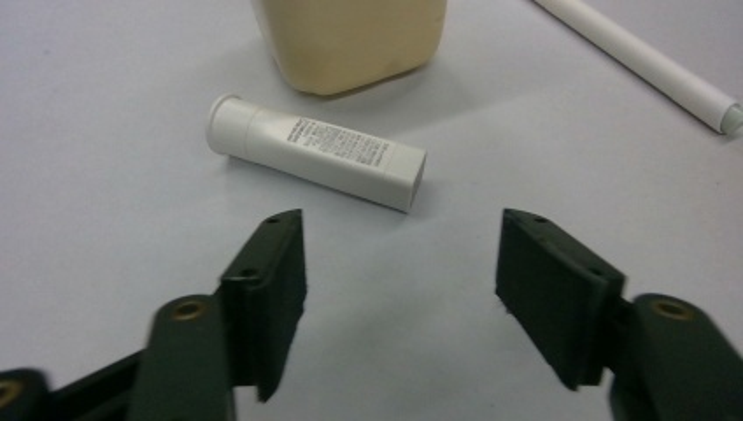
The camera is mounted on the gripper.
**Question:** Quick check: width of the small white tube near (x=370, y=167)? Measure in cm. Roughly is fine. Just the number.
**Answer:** 2

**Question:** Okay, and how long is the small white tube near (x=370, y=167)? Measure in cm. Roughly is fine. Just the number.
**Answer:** 9

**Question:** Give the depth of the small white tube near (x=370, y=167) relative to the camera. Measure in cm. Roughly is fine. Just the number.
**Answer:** 14

